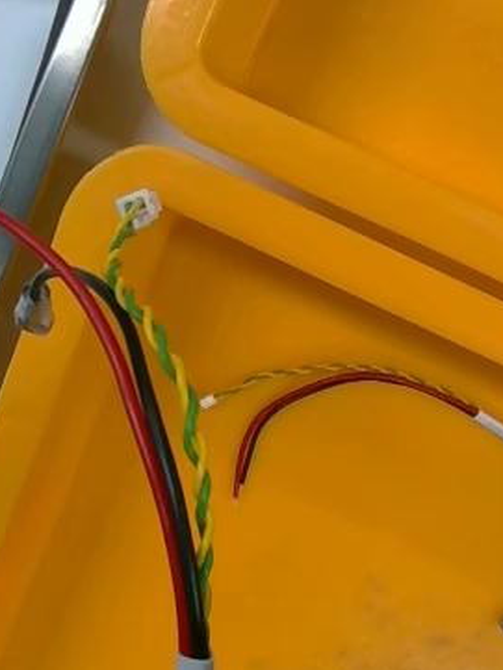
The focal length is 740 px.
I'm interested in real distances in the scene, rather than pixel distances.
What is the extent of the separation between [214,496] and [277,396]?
48 millimetres

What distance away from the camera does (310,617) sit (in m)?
0.290

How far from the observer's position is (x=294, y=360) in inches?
10.69

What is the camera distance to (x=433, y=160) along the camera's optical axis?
0.255m

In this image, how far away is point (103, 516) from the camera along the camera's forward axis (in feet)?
0.952

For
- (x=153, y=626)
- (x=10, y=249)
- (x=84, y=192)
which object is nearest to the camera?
(x=84, y=192)

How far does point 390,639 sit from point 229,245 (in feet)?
0.553

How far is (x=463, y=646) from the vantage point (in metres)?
0.287

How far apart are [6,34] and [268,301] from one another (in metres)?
0.129

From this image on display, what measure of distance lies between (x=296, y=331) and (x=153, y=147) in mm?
96

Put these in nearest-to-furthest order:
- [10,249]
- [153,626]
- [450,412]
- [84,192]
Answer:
[84,192] → [10,249] → [450,412] → [153,626]

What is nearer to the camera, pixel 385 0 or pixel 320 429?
pixel 385 0

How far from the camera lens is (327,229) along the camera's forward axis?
0.198 meters

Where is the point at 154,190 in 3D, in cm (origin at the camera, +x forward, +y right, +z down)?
(19.9, -2.6, -3.8)

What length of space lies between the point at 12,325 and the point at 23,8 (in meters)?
0.111

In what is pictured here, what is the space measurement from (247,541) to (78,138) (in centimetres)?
16.5

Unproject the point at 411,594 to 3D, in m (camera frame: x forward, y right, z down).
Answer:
(0.285, 0.063, 0.103)

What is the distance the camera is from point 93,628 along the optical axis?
0.986ft

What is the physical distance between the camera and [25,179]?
0.240 meters

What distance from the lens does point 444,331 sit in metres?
0.201

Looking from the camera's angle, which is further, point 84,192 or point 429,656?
point 429,656

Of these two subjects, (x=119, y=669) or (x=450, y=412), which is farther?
(x=119, y=669)

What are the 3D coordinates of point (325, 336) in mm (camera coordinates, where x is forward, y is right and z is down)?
(269, 26, 1)
